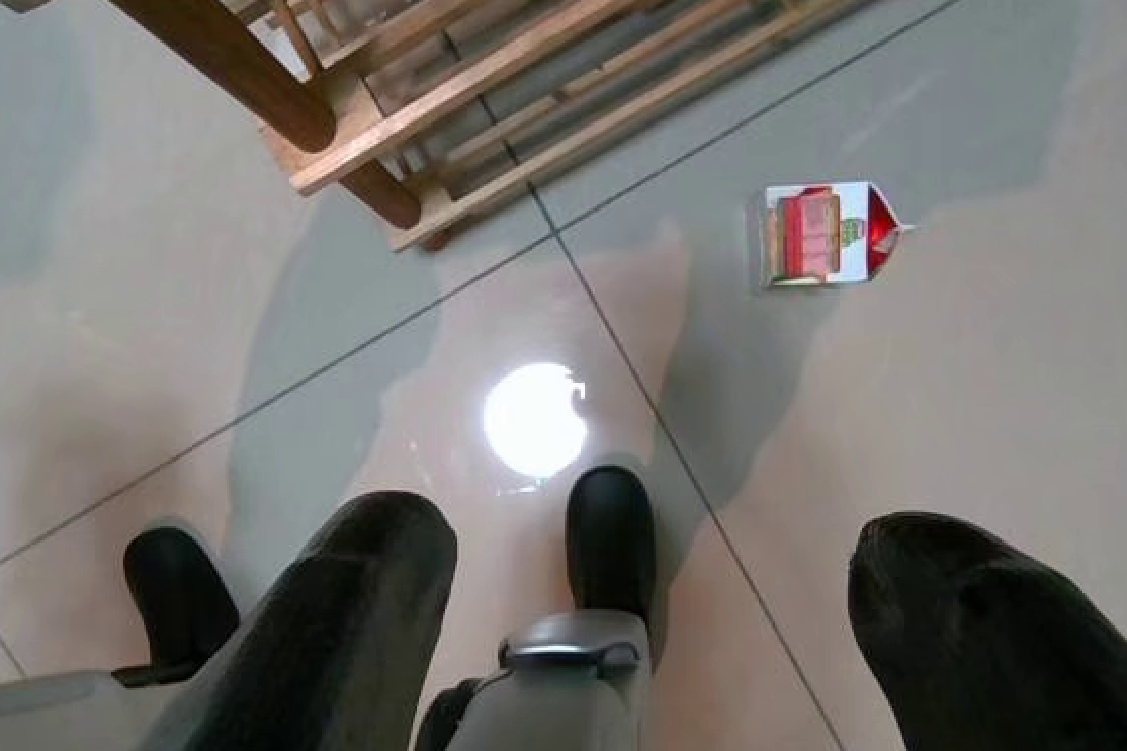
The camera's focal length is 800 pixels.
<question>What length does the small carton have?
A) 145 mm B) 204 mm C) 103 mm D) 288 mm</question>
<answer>C</answer>
